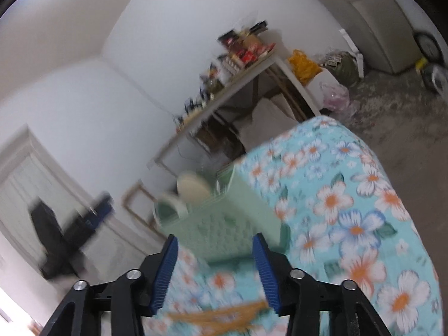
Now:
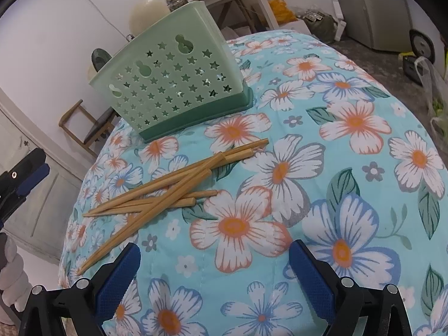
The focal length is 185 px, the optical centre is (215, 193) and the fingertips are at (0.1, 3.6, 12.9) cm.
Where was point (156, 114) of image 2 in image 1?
[215, 251]
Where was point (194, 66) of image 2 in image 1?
[238, 230]
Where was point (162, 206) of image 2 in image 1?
[226, 329]
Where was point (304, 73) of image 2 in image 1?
[329, 211]
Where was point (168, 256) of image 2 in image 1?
out of view
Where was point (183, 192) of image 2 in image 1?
[239, 323]
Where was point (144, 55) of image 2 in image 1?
[200, 223]
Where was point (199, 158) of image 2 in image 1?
[250, 298]
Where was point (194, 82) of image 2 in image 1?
[241, 239]
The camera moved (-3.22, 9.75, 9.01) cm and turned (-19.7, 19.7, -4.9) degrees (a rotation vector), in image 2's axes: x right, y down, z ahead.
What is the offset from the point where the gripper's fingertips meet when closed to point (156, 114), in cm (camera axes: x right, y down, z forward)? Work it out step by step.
Match in image 1: (215, 251)
Lens distortion: too large to triangulate
Depth by eye ~ 22.5 cm
Right of the camera ~ -8.1 cm
Down from the camera ~ -10.7 cm
From the fingertips = (right, down, depth) - fingertips = (-8.1, -10.7, 22.5) - (0.1, 3.6, 12.9) = (-8.2, -14.3, 9.6) cm
Is that point where the fingertips would close? no
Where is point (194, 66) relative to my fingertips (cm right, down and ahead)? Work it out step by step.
Match in image 1: (238, 230)
Lens distortion: too large to triangulate
Depth by eye ~ 16.0 cm
Right of the camera ~ -2.2 cm
Down from the camera ~ -13.4 cm
From the fingertips = (right, down, depth) - fingertips = (-2.2, -13.4, 16.0) - (0.1, 3.6, 12.9) = (-2.3, -17.0, 3.1) cm
Is that point where the fingertips would close? no
